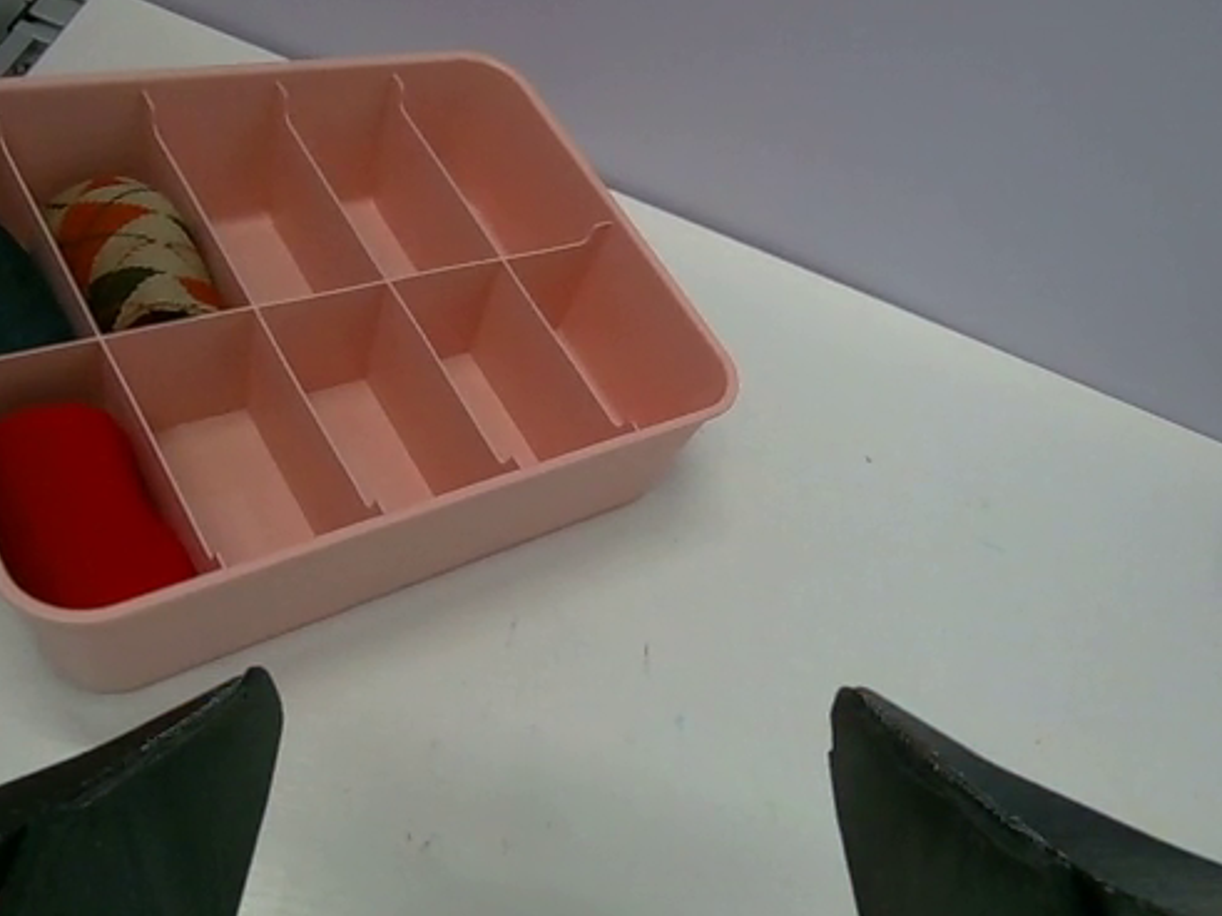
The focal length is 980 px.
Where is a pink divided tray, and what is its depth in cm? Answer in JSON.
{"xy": [372, 347], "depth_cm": 44.3}
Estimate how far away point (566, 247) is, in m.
0.466
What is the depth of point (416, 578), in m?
0.420
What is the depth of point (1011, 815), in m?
0.094
